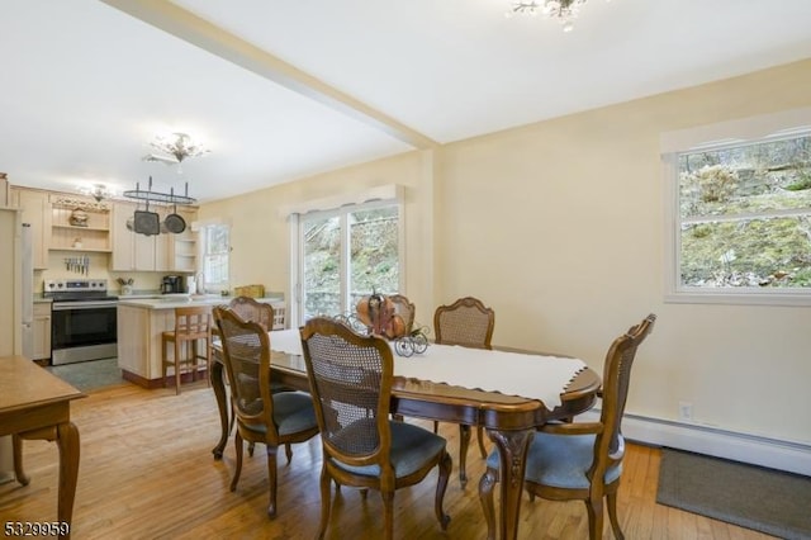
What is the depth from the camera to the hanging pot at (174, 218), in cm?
476.6
